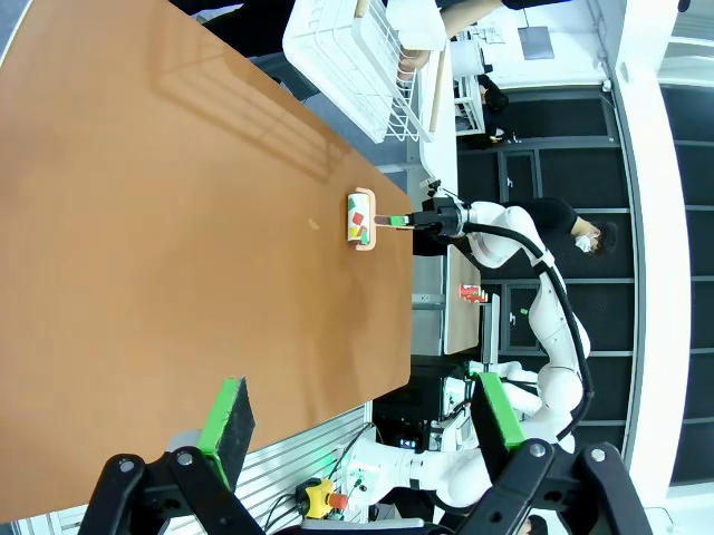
Prompt: camera to the spot at [629, 259] longer than camera to the spot at [357, 397]? (yes/no)
Response: yes

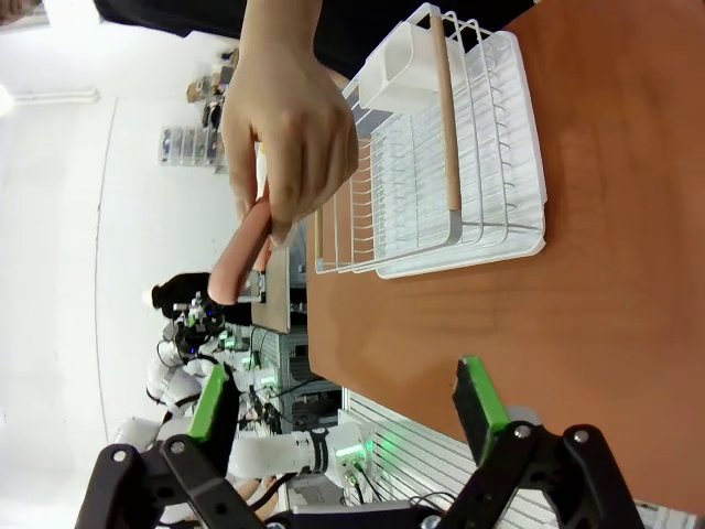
Prompt: camera to the spot at [419, 487] longer than camera to the spot at [206, 55]? (yes/no)
Response: no

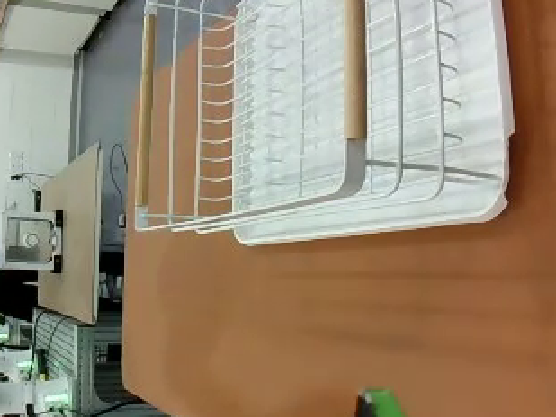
Prompt: camera to the spot at [441, 211] longer than camera to the spot at [121, 92]? (yes/no)
Response: no

